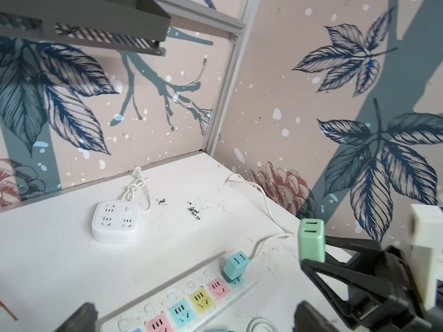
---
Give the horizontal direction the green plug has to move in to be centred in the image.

left

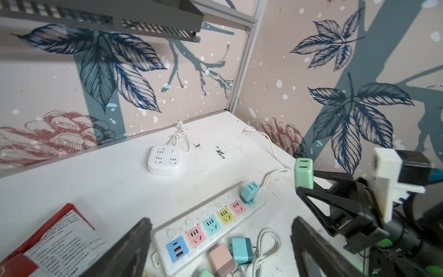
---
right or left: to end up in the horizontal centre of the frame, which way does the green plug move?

left

